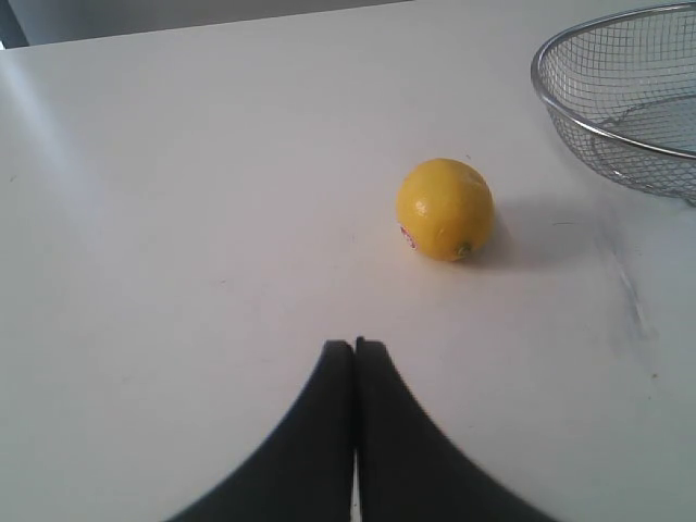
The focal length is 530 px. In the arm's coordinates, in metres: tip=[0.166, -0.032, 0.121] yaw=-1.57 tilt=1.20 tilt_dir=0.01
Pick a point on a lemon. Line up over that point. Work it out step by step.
Lemon: pixel (444, 209)
Going straight down, the gripper lands: below the image
Offset right in the image ≈ 0.049 m
Offset up in the image ≈ 0.157 m
Image right, in the arm's axes = (cos(yaw), sin(yaw)) = (cos(-1.57), sin(-1.57)) = (0.001, -1.000)
Image up, in the arm's axes = (-sin(yaw), cos(yaw)) = (1.000, 0.001)
Move = offset right × image right + offset up × image up = 0.049 × (0.001, -1.000) + 0.157 × (1.000, 0.001) = (0.157, -0.049) m
Target = tip + move = (0.166, -0.032) + (0.157, -0.049) = (0.323, -0.081) m
Distance to move = √(0.157² + (-0.049)²) = 0.164 m
Lined up before moving (within 0.02 m)? 0.164 ≥ 0.02, so no
